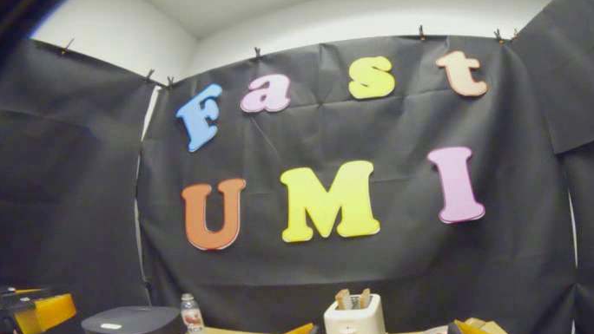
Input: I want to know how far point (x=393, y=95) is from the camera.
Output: 109.2 centimetres
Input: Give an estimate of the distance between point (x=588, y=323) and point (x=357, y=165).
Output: 115.9 centimetres
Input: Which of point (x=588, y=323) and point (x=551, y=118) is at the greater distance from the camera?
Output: Point (x=551, y=118)
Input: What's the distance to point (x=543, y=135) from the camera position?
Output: 79.6 centimetres
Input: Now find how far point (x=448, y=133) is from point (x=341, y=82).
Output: 51.5 centimetres
